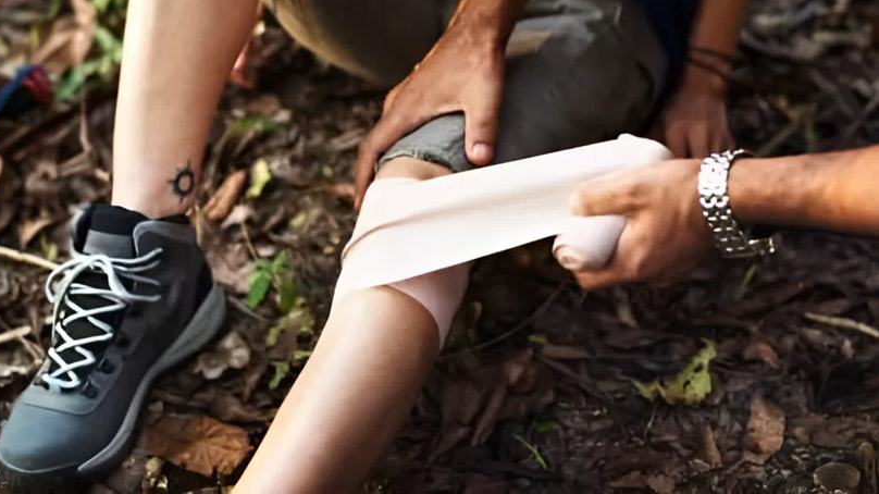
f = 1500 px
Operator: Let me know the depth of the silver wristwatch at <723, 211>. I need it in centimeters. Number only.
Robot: 109.5
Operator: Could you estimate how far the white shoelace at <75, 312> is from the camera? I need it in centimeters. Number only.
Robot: 117.3
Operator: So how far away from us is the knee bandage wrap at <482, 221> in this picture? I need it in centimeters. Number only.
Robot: 112.4
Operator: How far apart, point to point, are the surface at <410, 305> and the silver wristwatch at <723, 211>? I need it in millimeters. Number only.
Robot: 240
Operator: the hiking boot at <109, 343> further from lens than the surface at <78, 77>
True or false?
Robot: false
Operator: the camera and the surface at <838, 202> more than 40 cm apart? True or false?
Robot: true
